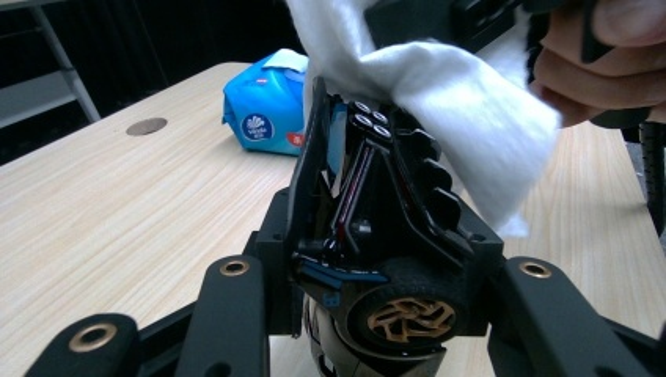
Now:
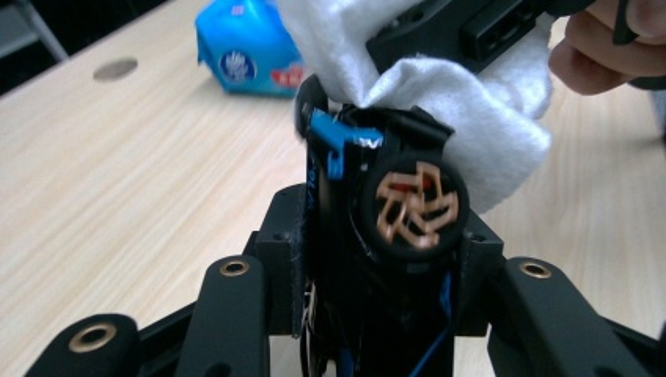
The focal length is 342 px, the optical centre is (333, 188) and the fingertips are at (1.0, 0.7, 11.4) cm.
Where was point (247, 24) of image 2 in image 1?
[269, 92]
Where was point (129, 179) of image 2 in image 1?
[149, 222]
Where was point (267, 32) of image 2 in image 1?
[287, 100]
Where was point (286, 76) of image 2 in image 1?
[300, 137]
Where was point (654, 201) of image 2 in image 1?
[642, 263]
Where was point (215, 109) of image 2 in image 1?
[234, 163]
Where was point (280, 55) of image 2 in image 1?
[295, 120]
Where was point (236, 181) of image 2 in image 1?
[248, 228]
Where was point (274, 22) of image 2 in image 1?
[293, 92]
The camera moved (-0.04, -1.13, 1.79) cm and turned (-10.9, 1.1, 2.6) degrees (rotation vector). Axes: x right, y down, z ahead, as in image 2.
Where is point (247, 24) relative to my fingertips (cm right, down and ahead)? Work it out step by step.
In image 1: (269, 92)
Lens distortion: small
Corrected for the turn = (269, 92) rotated by (10.9, -1.1, -2.6) degrees = (251, 20)
Shift in x = 251 - 247 = 4 px, too small to triangulate
Estimated depth: about 27.5 cm
Right of the camera = (x - centre x) * depth / focal length = (247 - 333) * 27.5 / 342 = -6.9 cm
Down from the camera = (y - centre y) * depth / focal length = (24 - 188) * 27.5 / 342 = -13.2 cm
From the fingertips = (right, down, depth) - fingertips = (-6.9, -13.2, 27.5) - (1.0, 0.7, 11.4) = (-7.9, -13.9, 16.1) cm
If I closed now, would that point be between the fingertips? no
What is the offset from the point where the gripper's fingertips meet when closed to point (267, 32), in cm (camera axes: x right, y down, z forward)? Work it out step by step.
In image 1: (287, 100)
Lens distortion: small
Corrected for the turn = (287, 100) rotated by (10.9, -1.1, -2.6) degrees = (271, 28)
Shift in x = 271 - 267 = 4 px, too small to triangulate
Estimated depth: about 27.3 cm
Right of the camera: about -5.2 cm
Down from the camera: about -12.6 cm
From the fingertips = (right, down, depth) - fingertips = (-5.2, -12.6, 27.3) - (1.0, 0.7, 11.4) = (-6.2, -13.3, 15.9) cm
If I closed now, would that point be between the fingertips? no
